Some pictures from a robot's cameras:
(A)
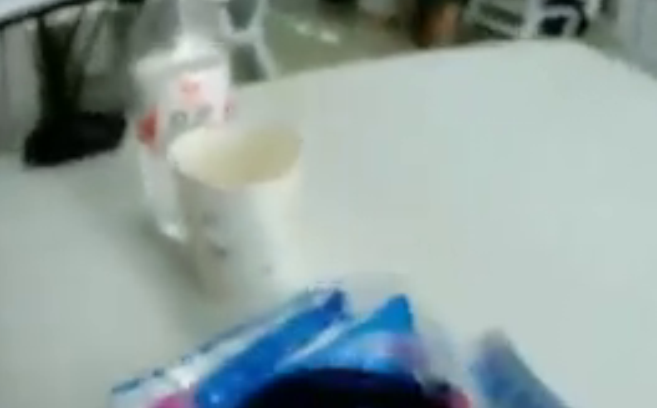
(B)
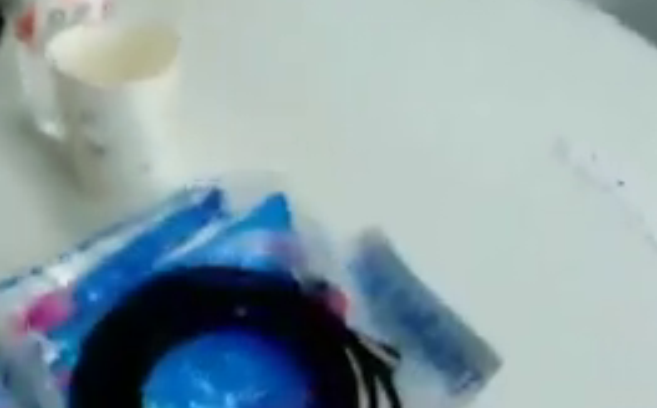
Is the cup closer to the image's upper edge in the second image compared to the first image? yes
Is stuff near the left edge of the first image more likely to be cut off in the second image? yes
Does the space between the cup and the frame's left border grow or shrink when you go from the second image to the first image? grow
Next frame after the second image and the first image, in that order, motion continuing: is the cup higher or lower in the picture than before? lower
